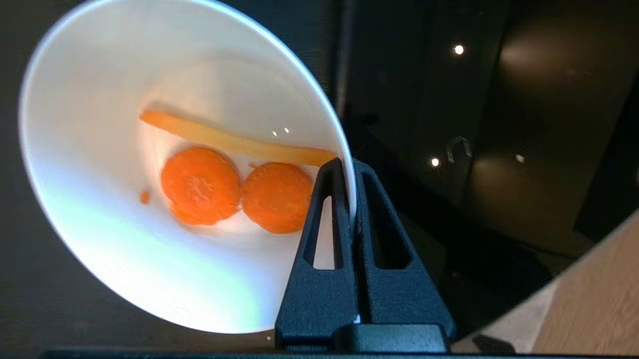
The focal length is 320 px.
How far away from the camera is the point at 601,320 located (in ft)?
2.817

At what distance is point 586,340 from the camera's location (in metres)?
0.884

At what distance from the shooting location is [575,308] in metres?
0.834

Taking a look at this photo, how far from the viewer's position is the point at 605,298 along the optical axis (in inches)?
32.65

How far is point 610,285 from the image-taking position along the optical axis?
0.814 metres

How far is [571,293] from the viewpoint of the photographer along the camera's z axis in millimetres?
811

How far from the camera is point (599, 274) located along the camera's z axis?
79.6 cm
